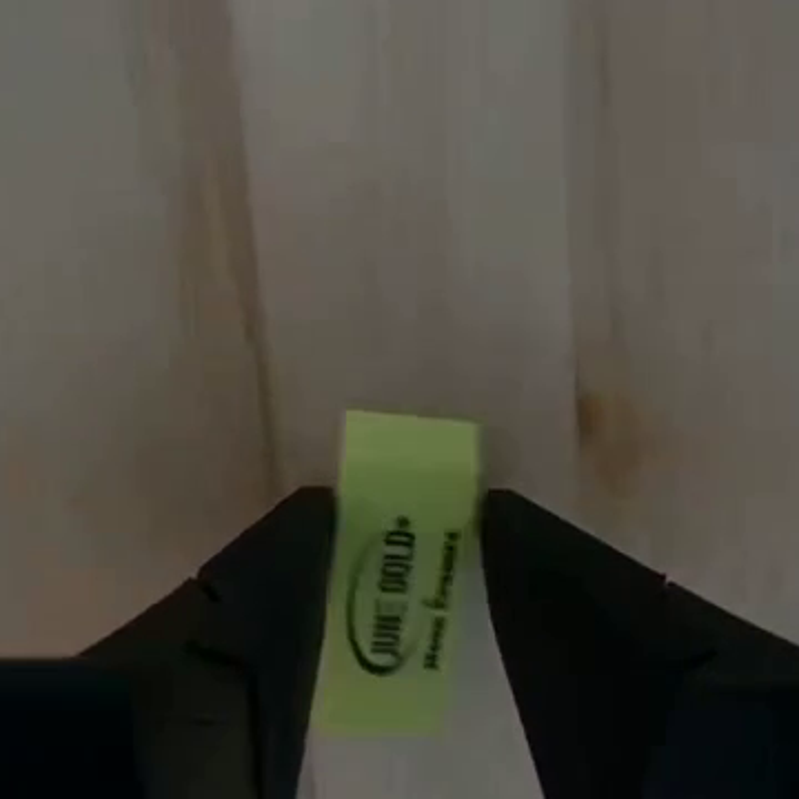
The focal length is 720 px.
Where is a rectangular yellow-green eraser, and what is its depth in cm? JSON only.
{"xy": [407, 484], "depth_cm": 10.5}
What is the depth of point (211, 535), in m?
0.109
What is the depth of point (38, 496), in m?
0.105
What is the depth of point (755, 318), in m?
0.111
